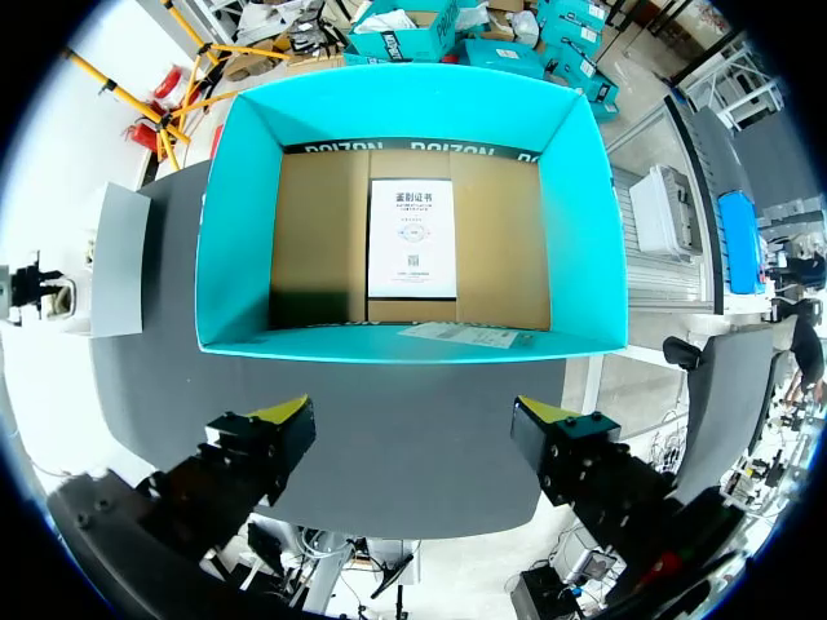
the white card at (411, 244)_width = 11.1 centimetres.
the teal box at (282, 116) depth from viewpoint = 24.7 centimetres.
